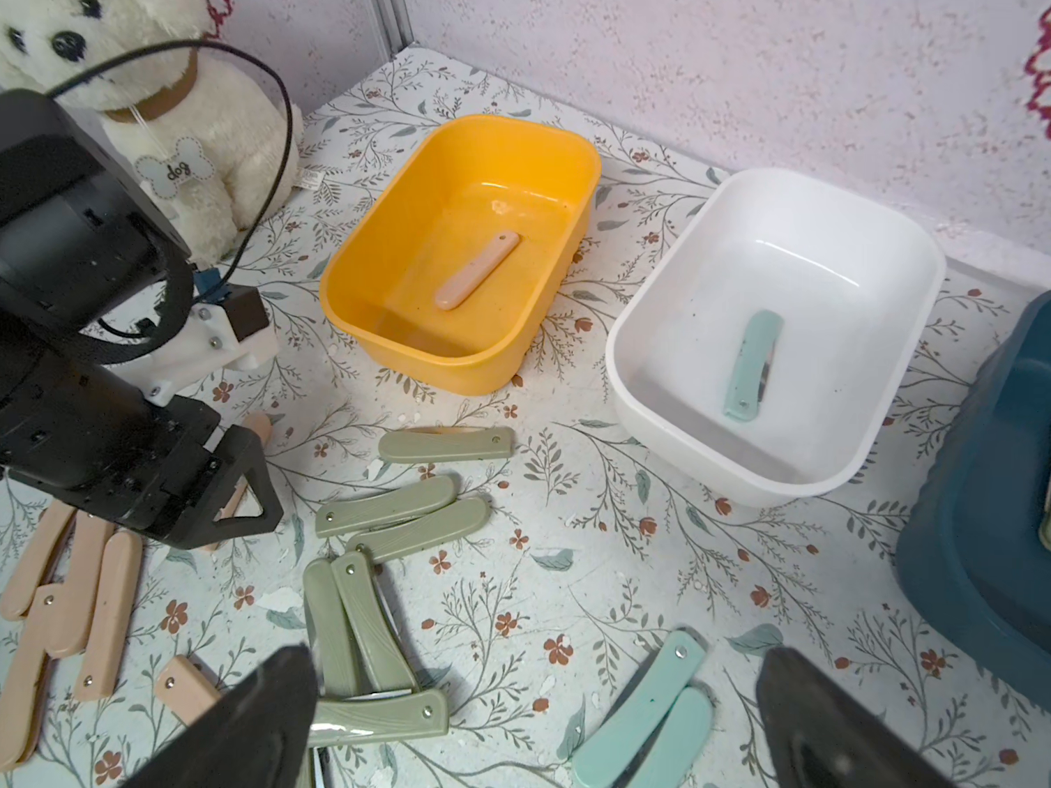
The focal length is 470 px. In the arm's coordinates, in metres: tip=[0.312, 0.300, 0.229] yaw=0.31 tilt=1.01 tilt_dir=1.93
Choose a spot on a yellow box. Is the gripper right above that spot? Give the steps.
Yellow box: pixel (460, 377)
Going straight down, the gripper lands at: (571, 703)
Gap right in the image ≈ -0.070 m
Gap up in the image ≈ 0.184 m
Image right, in the arm's axes = (cos(yaw), sin(yaw)) = (cos(0.31), sin(0.31)) = (0.952, 0.305)
Image up, in the arm's axes = (-sin(yaw), cos(yaw)) = (-0.305, 0.952)
Move = gap right * image right + gap up * image up = -0.070 * (0.952, 0.305) + 0.184 * (-0.305, 0.952) = (-0.123, 0.154) m
Target = tip + move = (0.312, 0.300) + (-0.123, 0.154) = (0.189, 0.454) m
Distance to move = sqrt((-0.123)^2 + 0.154^2) = 0.197 m
Lined up (within 0.02 m)? 0.197 >= 0.02, so no
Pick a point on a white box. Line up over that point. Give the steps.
White box: pixel (708, 463)
Going straight down, the gripper lands at: (571, 703)
Gap right in the image ≈ 0.087 m
Gap up in the image ≈ 0.114 m
Image right, in the arm's axes = (cos(yaw), sin(yaw)) = (cos(0.31), sin(0.31)) = (0.952, 0.305)
Image up, in the arm's axes = (-sin(yaw), cos(yaw)) = (-0.305, 0.952)
Move = gap right * image right + gap up * image up = 0.087 * (0.952, 0.305) + 0.114 * (-0.305, 0.952) = (0.048, 0.135) m
Target = tip + move = (0.312, 0.300) + (0.048, 0.135) = (0.360, 0.435) m
Distance to move = sqrt(0.048^2 + 0.135^2) = 0.143 m
Already lined up (within 0.02 m)? 0.143 >= 0.02, so no
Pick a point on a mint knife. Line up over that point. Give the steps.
Mint knife: pixel (752, 366)
Going straight down, the gripper lands at: (571, 703)
Gap right in the image ≈ 0.148 m
Gap up in the image ≈ 0.211 m
Image right, in the arm's axes = (cos(yaw), sin(yaw)) = (cos(0.31), sin(0.31)) = (0.952, 0.305)
Image up, in the arm's axes = (-sin(yaw), cos(yaw)) = (-0.305, 0.952)
Move = gap right * image right + gap up * image up = 0.148 * (0.952, 0.305) + 0.211 * (-0.305, 0.952) = (0.077, 0.246) m
Target = tip + move = (0.312, 0.300) + (0.077, 0.246) = (0.389, 0.546) m
Distance to move = sqrt(0.077^2 + 0.246^2) = 0.258 m
Already lined up (within 0.02 m)? 0.258 >= 0.02, so no
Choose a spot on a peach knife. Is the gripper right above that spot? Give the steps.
Peach knife: pixel (477, 270)
Going straight down, the gripper lands at: (571, 703)
Gap right in the image ≈ -0.073 m
Gap up in the image ≈ 0.310 m
Image right, in the arm's axes = (cos(yaw), sin(yaw)) = (cos(0.31), sin(0.31)) = (0.952, 0.305)
Image up, in the arm's axes = (-sin(yaw), cos(yaw)) = (-0.305, 0.952)
Move = gap right * image right + gap up * image up = -0.073 * (0.952, 0.305) + 0.310 * (-0.305, 0.952) = (-0.164, 0.273) m
Target = tip + move = (0.312, 0.300) + (-0.164, 0.273) = (0.148, 0.573) m
Distance to move = sqrt((-0.164)^2 + 0.273^2) = 0.318 m
Lined up (within 0.02 m)? 0.318 >= 0.02, so no
